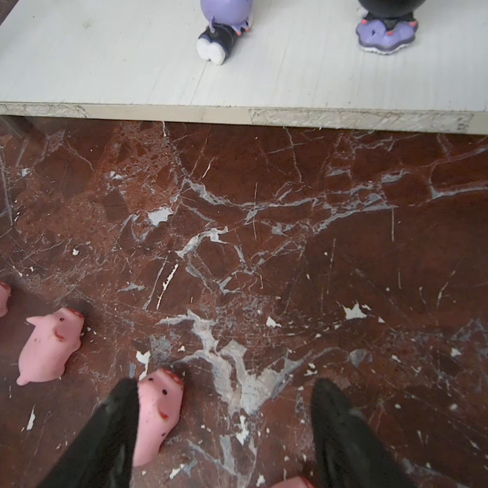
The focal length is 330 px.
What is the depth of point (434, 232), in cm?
20.5
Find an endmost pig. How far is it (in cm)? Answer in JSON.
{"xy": [162, 387], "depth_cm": 19.1}
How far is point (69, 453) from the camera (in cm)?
6.8
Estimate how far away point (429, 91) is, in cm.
17.5
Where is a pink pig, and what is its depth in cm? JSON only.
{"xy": [51, 344], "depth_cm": 21.9}
